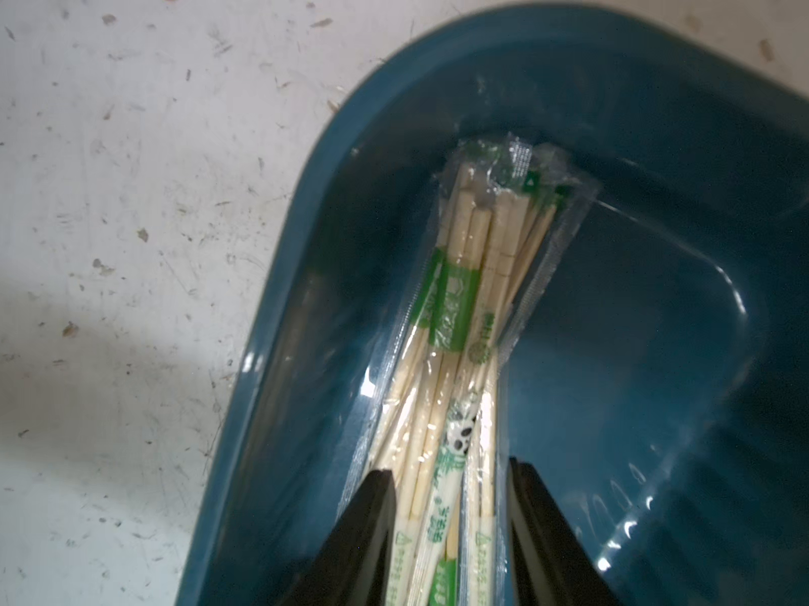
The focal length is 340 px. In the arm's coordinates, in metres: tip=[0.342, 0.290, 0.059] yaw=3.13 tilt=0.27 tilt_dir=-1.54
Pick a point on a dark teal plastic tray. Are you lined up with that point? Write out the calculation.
Dark teal plastic tray: pixel (714, 386)
Where the gripper would land: (447, 421)
Error right in the image ≈ 0.103 m
Error up in the image ≈ 0.013 m
Image right, in the arm's axes = (cos(yaw), sin(yaw)) = (cos(3.13), sin(3.13)) = (-1.000, 0.012)
Image up, in the arm's axes = (-sin(yaw), cos(yaw)) = (-0.012, -1.000)
Move = error right × image right + error up × image up = 0.103 × (-1.000, 0.012) + 0.013 × (-0.012, -1.000) = (-0.103, -0.012) m
New position = tip + move = (0.342, 0.290) + (-0.103, -0.012) = (0.239, 0.278) m
Distance to move = √((-0.103)² + (-0.012)²) = 0.104 m
Lined up (within 0.02 m)? 0.104 ≥ 0.02, so no
